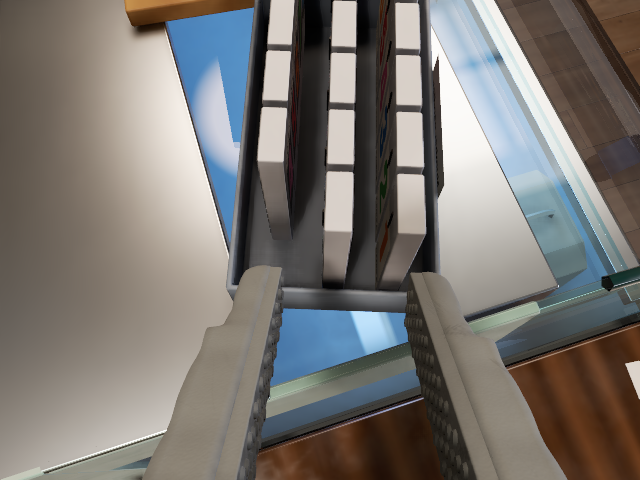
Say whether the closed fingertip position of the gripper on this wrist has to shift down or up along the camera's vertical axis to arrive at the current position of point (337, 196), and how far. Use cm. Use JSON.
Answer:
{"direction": "up", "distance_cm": 3.4}

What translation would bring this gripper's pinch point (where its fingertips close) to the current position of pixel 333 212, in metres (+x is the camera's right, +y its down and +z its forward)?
(-0.002, -0.028, 0.068)

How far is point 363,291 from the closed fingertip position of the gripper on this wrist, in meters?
0.124

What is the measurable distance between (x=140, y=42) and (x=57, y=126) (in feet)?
0.264

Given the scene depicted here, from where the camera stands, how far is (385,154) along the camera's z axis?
0.975 ft

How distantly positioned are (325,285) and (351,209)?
79mm

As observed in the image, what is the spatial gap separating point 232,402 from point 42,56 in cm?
36.3

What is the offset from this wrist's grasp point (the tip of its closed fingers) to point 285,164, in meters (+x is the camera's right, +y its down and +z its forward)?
(-0.022, -0.049, 0.084)

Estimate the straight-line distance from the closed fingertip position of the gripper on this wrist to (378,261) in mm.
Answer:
138

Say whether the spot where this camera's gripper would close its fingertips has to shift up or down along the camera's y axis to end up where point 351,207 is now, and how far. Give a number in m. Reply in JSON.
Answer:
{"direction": "up", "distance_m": 0.030}

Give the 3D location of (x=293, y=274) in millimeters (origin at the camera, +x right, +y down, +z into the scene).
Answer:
(-15, 20, 326)

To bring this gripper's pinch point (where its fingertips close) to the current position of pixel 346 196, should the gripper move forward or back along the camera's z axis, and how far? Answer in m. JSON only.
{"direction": "forward", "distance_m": 0.071}

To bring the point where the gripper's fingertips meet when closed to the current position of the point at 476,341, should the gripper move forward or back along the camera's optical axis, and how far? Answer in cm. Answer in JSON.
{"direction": "back", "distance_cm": 4.1}

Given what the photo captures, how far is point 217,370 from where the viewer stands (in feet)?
0.365

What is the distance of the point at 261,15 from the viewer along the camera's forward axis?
37.1cm

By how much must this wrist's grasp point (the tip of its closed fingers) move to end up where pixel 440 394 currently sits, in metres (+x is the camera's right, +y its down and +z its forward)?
(0.017, 0.015, -0.051)

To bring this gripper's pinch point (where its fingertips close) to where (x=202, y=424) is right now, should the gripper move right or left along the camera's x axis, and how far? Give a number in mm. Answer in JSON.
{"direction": "left", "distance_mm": 27}

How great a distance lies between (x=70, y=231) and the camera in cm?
33.8

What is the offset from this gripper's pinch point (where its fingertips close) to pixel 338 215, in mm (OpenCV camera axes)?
(0, -26, 68)

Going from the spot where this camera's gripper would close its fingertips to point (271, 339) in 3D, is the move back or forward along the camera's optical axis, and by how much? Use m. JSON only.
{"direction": "back", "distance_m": 0.039}
